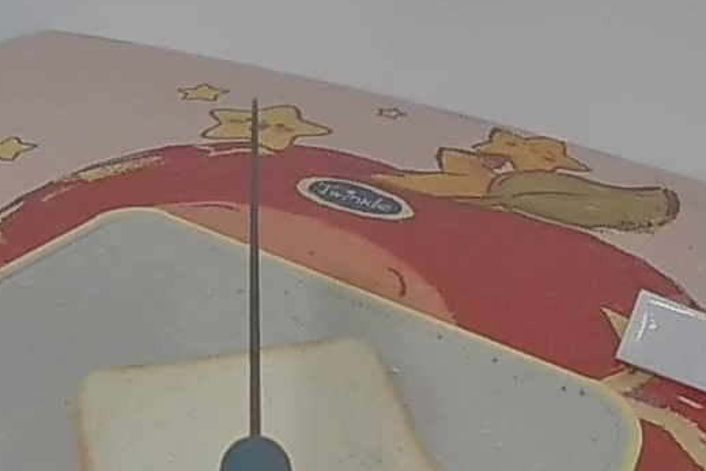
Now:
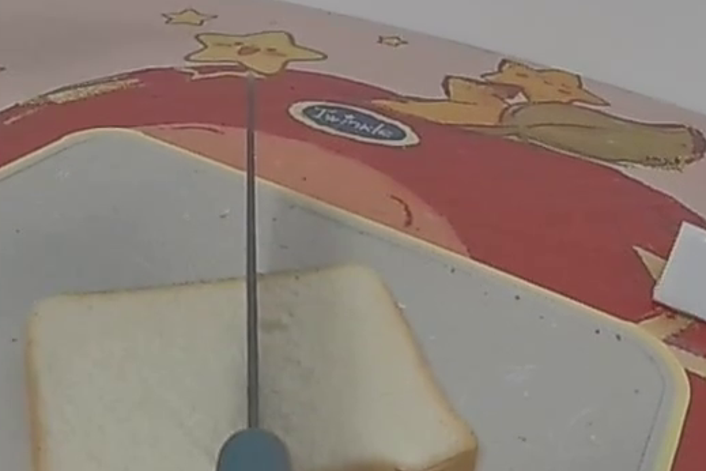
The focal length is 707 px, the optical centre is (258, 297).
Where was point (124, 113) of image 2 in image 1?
[149, 192]
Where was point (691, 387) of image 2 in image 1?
[645, 434]
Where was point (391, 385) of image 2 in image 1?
[382, 439]
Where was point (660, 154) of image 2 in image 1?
[635, 218]
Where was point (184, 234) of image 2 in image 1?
[207, 307]
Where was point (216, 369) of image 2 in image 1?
[239, 428]
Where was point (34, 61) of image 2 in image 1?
[64, 139]
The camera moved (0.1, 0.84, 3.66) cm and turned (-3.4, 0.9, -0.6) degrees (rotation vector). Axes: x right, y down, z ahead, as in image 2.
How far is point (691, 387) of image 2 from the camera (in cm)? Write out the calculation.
In image 1: (645, 434)
Lens distortion: too large to triangulate
Depth by eye ≈ 18.4 cm
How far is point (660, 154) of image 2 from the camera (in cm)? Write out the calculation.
In image 1: (635, 218)
Lens distortion: too large to triangulate
Depth by eye ≈ 30.7 cm
